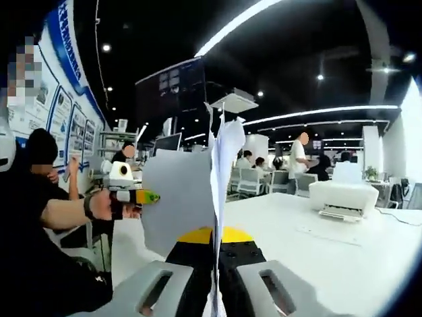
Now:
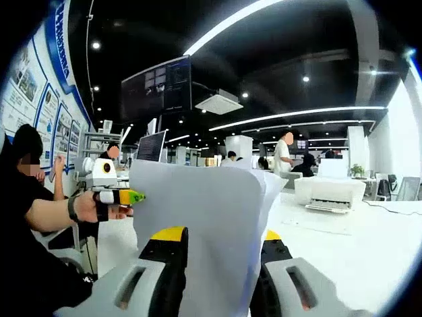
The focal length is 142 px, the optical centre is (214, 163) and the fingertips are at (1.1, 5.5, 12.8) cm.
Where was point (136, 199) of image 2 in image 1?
[151, 198]
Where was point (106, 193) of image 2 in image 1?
[123, 192]
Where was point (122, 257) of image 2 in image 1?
[135, 257]
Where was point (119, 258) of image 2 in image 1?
[133, 258]
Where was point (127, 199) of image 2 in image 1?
[143, 198]
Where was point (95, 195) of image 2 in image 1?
[111, 194]
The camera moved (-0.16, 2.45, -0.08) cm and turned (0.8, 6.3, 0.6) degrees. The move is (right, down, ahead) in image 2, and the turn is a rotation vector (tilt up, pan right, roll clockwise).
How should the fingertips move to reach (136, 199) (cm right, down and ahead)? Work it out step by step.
Match in image 1: (151, 198)
Lens distortion: too large to triangulate
Depth by eye ≈ 21.3 cm
Right of the camera ≈ -13.5 cm
Down from the camera ≈ 6.2 cm
From the fingertips = (right, down, depth) - fingertips = (-13.5, 6.2, 21.3) - (1.1, 5.5, 12.8) = (-14.6, 0.7, 8.5) cm
If I closed now, would that point be between the fingertips? no
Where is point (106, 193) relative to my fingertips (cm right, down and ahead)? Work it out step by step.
Match in image 1: (123, 192)
Lens distortion: too large to triangulate
Depth by eye ≈ 20.1 cm
Right of the camera ≈ -19.7 cm
Down from the camera ≈ 5.5 cm
From the fingertips = (right, down, depth) - fingertips = (-19.7, 5.5, 20.1) - (1.1, 5.5, 12.8) = (-20.8, 0.0, 7.3) cm
If I closed now, would that point be between the fingertips? no
